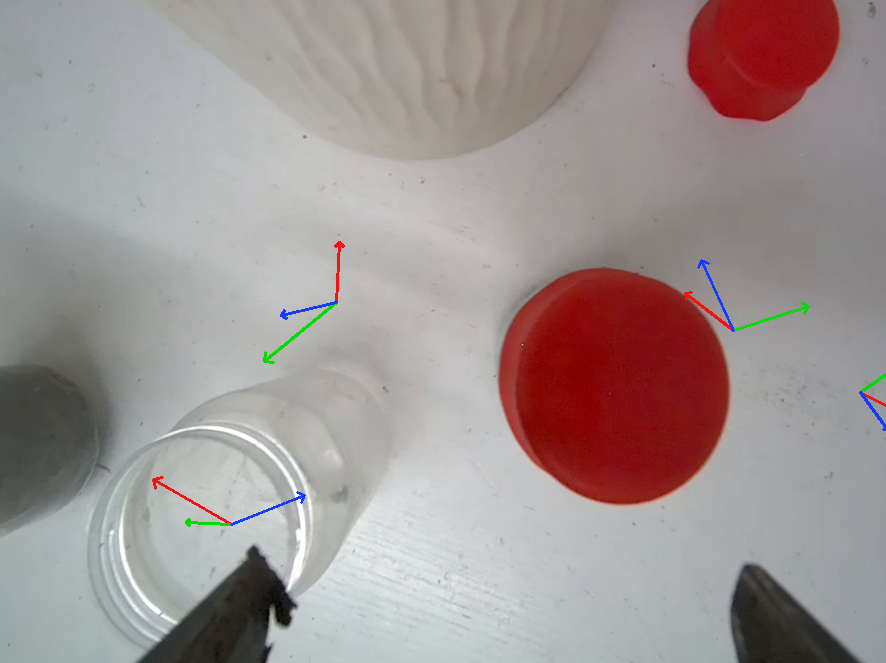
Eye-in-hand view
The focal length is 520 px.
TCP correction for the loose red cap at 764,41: Right: 132 millimetres; up: 78 millimetres.
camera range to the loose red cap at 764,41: 264 millimetres.
